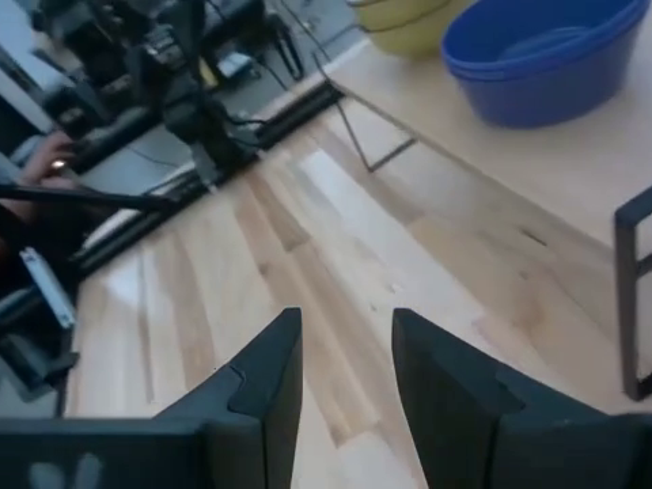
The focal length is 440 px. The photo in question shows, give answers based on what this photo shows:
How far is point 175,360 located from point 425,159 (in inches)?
16.02

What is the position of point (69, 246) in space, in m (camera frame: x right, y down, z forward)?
(-0.492, 0.004, 0.818)

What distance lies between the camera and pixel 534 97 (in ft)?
0.896

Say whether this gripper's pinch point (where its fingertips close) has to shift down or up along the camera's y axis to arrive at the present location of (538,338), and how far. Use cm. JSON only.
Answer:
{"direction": "down", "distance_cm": 5.6}

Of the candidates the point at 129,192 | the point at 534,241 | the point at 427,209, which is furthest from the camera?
the point at 129,192

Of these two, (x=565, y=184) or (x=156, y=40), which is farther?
(x=156, y=40)

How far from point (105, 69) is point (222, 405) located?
577mm

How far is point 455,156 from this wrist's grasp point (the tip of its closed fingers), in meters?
0.236

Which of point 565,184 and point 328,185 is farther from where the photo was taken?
point 328,185

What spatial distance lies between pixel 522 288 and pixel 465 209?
123mm

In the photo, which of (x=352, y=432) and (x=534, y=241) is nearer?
(x=352, y=432)

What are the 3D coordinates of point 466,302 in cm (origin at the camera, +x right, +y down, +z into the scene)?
(12.8, 5.3, 41.0)

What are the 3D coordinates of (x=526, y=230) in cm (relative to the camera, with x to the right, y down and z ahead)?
(19.2, -1.4, 43.4)

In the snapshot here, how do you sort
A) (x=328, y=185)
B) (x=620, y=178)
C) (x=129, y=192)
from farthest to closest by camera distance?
(x=129, y=192)
(x=328, y=185)
(x=620, y=178)

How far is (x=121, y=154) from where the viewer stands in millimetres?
1195

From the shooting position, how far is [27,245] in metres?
0.737

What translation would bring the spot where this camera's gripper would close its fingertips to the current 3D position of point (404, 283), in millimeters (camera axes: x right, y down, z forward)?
(75, 21, 350)

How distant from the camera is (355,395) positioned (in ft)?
1.304

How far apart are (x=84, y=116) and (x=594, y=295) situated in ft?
1.914

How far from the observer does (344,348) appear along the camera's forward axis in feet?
1.435

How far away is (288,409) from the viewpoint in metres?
0.079

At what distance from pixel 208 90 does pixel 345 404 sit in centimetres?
59.9

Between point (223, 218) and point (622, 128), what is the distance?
572 mm

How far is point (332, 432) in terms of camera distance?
0.383m

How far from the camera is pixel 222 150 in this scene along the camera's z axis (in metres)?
0.783

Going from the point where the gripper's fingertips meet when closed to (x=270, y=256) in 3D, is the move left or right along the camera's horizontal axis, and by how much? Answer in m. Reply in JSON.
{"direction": "left", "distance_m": 0.080}

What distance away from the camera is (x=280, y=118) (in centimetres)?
83.7
